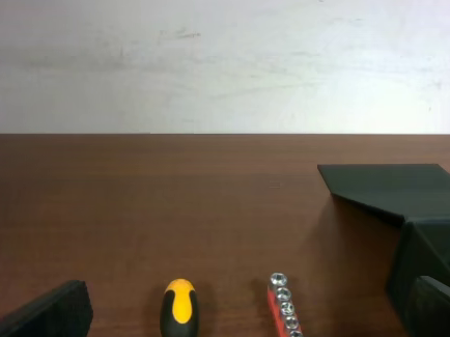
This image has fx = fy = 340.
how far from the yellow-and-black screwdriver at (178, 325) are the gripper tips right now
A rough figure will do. 18 centimeters
